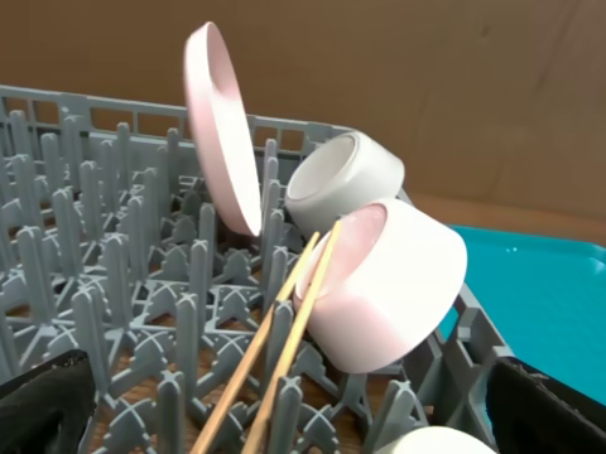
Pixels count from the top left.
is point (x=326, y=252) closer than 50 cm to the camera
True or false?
True
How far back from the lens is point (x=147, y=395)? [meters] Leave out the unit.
0.253
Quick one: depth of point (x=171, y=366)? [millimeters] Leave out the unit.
276
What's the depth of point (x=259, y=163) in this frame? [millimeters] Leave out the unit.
501
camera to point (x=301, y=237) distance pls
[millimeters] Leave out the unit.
412
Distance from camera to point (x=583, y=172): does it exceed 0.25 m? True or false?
True
